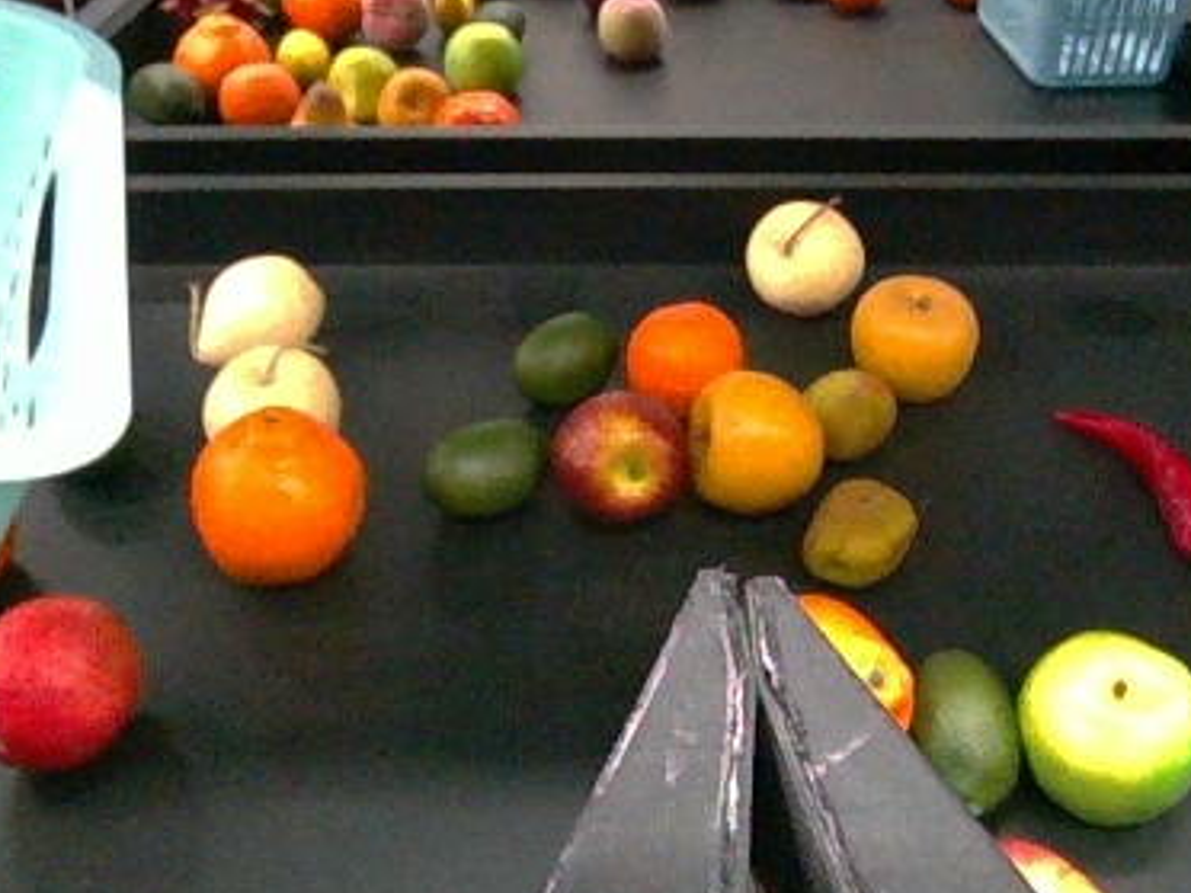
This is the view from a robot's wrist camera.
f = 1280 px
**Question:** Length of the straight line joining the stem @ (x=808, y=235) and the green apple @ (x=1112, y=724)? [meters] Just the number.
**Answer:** 0.465

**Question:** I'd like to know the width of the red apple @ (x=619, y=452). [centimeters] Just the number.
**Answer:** 8.0

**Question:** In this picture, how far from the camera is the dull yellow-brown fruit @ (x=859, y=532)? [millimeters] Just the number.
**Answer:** 707

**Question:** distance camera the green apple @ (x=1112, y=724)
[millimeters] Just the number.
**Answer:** 567

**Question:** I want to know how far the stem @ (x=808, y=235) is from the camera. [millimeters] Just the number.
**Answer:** 951

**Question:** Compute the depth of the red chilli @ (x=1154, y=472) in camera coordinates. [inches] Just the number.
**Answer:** 30.7

